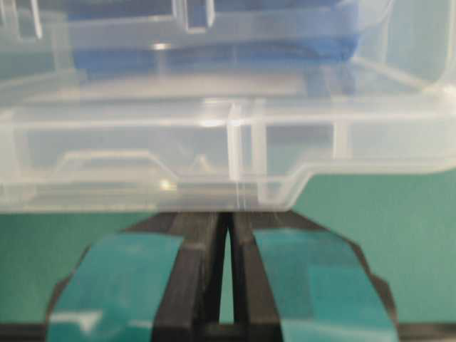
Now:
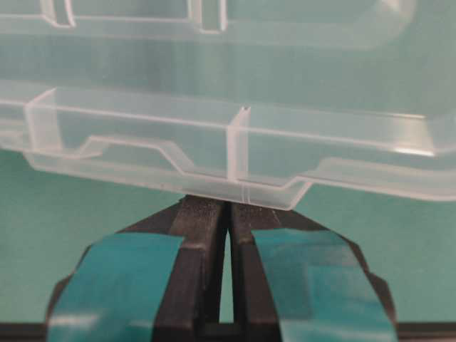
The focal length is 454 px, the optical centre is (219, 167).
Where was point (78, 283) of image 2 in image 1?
on the gripper
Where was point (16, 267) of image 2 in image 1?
[441, 260]
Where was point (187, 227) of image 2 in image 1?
on the gripper
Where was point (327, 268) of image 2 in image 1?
on the gripper
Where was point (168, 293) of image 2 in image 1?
on the gripper
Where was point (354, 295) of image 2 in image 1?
on the gripper
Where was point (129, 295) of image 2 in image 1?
on the gripper
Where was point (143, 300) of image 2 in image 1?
on the gripper
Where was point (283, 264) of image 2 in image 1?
on the gripper
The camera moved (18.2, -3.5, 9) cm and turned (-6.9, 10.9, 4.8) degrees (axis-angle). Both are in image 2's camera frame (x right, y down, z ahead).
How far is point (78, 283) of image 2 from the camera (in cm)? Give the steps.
Same point in image 1: it moves with the camera, so can't triangulate
Estimated depth ≈ 7.4 cm
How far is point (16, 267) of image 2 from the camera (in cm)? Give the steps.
Same point in image 1: (441, 260)
Lens distortion: small
Corrected for the turn = (441, 260) rotated by (6.9, -10.9, -4.8) degrees = (344, 186)
Parallax in x = 344 - 16 = 328 px
Pixels from centre = 344 - 219 = 125 px
Depth = (focal length · move right - pixels from centre · move ahead) / parallax = (454 · 18.2 - 125 · 9) / 328 = (8262.8 - 1125) / 328 = 7137.8 / 328 = 21.8 cm
